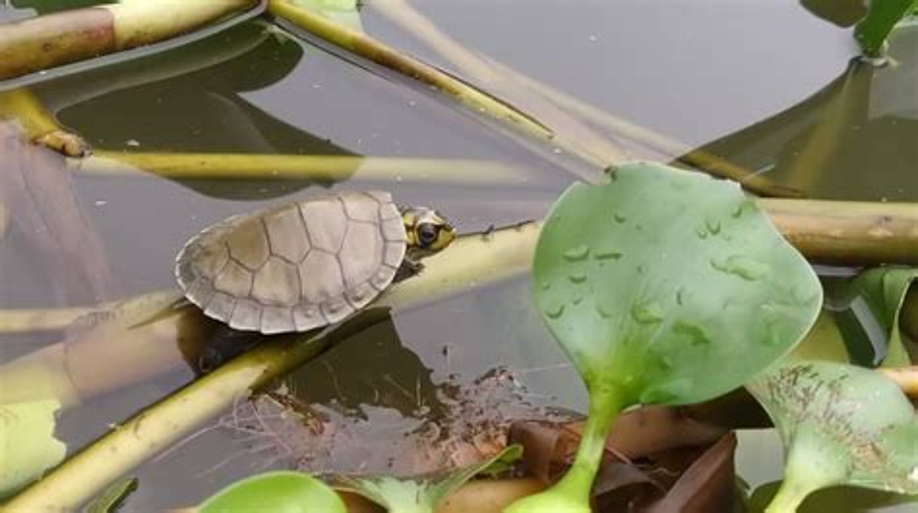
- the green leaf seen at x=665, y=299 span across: 49 millimeters.
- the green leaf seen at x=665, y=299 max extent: 72 millimeters.
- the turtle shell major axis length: 52 millimeters.
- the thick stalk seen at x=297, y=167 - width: 6 millimeters.
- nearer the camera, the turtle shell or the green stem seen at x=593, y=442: The green stem.
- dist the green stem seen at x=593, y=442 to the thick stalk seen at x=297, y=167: 151 millimeters.
